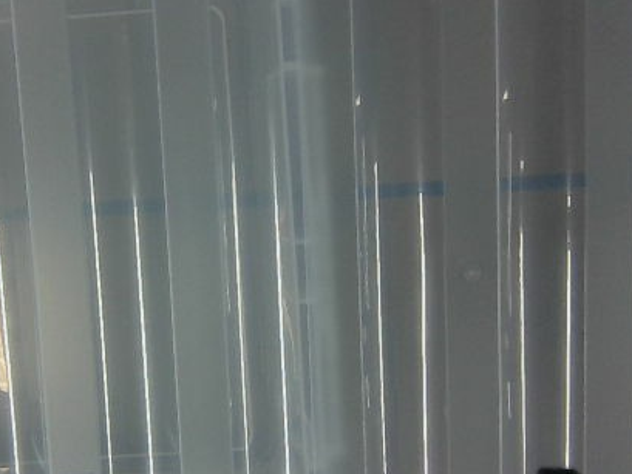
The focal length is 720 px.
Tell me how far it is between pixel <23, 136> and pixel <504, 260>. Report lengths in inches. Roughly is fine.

13

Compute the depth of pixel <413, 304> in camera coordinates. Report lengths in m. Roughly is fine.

0.51

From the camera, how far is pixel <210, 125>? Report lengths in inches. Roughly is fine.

19

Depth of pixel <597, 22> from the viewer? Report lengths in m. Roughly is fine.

0.50

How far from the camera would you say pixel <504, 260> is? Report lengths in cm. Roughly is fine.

51

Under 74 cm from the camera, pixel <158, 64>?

yes

